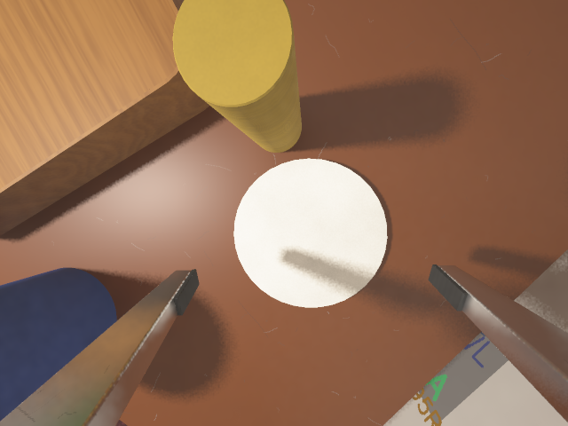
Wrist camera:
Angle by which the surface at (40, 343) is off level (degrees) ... 88
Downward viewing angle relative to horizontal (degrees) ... 80
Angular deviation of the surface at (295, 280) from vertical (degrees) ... 90
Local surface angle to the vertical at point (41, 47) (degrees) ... 90
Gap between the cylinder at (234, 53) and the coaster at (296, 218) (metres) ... 0.006
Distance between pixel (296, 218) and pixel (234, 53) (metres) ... 0.084
